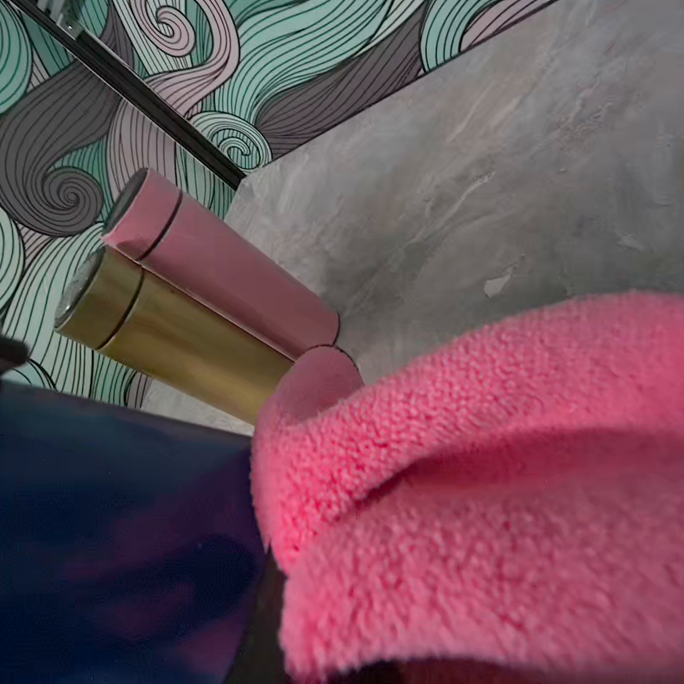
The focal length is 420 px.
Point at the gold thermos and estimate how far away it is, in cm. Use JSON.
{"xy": [176, 336], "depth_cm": 30.6}
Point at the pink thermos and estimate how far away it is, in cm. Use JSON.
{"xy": [228, 263], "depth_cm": 34.8}
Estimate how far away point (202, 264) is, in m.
0.336
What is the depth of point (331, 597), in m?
0.061
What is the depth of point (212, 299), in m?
0.354
